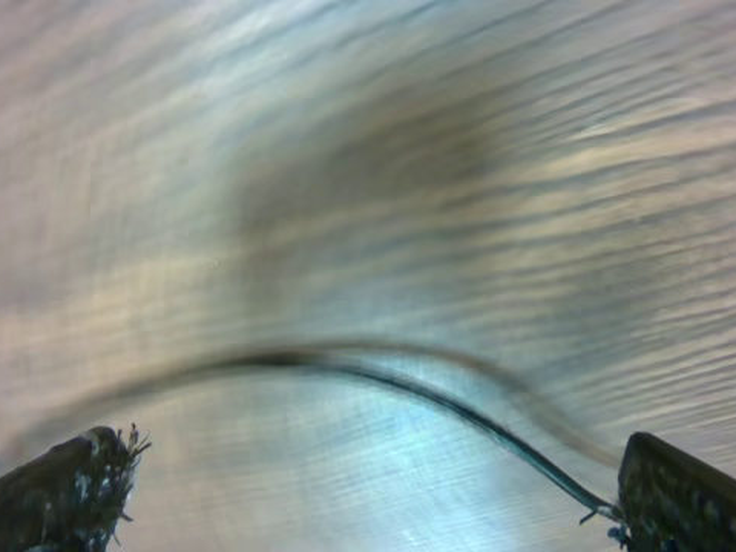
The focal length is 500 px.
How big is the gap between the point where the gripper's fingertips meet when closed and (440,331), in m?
0.081

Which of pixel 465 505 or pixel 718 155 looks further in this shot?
pixel 465 505

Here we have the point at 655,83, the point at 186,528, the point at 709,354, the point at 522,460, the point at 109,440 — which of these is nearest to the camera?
the point at 109,440

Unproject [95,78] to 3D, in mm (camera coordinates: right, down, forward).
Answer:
(-79, -57, 145)

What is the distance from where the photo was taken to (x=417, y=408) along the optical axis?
18.3 cm

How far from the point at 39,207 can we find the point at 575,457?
0.209 meters

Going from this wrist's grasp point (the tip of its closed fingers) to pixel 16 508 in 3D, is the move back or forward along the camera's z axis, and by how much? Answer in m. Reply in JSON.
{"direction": "back", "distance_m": 0.028}

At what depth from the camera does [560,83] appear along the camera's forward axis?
0.139 m

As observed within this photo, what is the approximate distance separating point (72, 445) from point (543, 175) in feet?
0.441

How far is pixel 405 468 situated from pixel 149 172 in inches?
5.55

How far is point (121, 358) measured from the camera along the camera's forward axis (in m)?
0.181

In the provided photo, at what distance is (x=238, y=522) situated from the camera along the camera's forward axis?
0.210 m

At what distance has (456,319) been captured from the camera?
0.169m

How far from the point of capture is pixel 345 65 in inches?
5.51

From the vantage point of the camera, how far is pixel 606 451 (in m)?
0.187

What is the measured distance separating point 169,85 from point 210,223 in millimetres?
42

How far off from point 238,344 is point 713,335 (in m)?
0.164

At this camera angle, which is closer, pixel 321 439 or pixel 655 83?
pixel 655 83

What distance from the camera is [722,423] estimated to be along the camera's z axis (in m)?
0.179

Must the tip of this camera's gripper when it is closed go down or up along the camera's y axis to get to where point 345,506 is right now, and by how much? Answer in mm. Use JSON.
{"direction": "down", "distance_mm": 60}

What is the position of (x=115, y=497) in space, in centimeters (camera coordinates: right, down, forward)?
(-4.6, 4.1, 9.2)

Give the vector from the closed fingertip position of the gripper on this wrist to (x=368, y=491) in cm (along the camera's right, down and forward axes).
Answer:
(-0.2, 5.2, 10.5)

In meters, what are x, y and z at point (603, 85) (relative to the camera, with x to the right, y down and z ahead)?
(0.067, -0.054, 0.138)

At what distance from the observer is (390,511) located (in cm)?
20.4

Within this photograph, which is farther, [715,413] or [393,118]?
[715,413]

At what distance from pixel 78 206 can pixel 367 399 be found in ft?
0.382

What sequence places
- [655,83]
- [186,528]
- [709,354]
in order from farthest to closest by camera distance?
[186,528] > [709,354] > [655,83]
